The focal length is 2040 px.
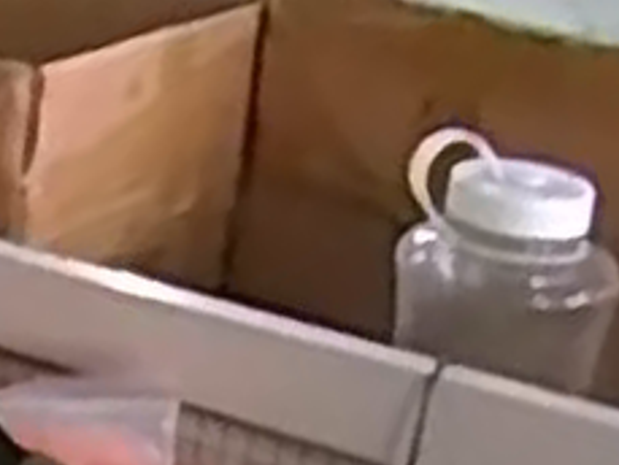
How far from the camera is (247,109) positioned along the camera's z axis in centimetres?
145.8

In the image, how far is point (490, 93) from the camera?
1.37 meters

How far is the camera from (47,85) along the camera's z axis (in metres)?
1.20

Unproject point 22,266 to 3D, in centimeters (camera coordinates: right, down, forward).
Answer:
(-13.4, 1.6, 94.9)

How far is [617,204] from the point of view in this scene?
1.34 meters

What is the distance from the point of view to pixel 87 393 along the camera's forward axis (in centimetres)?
88.9

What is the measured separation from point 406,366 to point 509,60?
0.52 metres

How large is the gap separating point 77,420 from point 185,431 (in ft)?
0.17

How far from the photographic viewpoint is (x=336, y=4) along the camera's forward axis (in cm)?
142.6

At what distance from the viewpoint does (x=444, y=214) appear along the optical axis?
0.97 m

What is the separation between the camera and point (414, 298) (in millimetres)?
996

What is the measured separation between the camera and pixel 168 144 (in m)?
1.41

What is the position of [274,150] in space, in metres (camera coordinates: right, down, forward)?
(-0.025, -0.058, 1.444)

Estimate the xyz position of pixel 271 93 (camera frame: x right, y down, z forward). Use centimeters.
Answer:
(-2.7, -9.8, 144.7)

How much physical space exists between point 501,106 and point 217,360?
1.659ft
